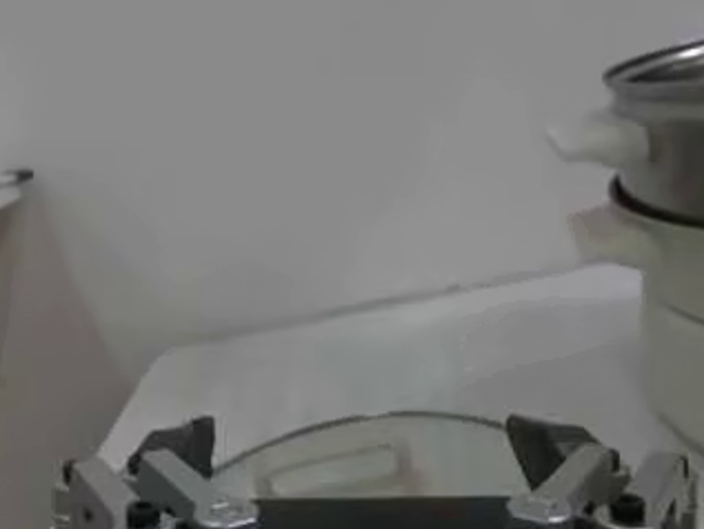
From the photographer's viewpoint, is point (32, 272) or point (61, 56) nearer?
point (61, 56)

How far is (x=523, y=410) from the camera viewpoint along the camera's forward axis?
1.732ft

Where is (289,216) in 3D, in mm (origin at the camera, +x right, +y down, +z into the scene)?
(-67, -51, 780)

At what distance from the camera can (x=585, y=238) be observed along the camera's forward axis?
45.6 centimetres

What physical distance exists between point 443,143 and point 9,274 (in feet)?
1.633

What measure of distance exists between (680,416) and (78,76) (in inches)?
24.95

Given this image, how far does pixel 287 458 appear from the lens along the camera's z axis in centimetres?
41.3

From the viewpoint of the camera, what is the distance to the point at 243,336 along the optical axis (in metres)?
0.800

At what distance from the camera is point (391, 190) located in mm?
771

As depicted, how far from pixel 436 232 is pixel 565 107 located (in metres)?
0.179

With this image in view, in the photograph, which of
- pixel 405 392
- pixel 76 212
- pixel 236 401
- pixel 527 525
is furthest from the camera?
pixel 76 212

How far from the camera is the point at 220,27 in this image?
0.730 metres

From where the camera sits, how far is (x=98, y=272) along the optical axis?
2.629ft

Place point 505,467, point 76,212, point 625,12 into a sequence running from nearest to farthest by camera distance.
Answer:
point 505,467 → point 625,12 → point 76,212

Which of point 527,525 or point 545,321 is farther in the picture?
point 545,321

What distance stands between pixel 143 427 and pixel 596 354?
0.382 metres

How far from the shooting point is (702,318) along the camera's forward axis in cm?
40.0

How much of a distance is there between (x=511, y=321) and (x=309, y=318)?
22.8 cm

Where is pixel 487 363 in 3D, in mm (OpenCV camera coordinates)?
(112, 82, 613)

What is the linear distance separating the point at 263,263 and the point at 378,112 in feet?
0.664

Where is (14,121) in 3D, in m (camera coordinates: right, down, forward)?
(-0.358, -0.152, 0.759)

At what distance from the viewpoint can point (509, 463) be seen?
0.466 metres

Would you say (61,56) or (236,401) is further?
(61,56)
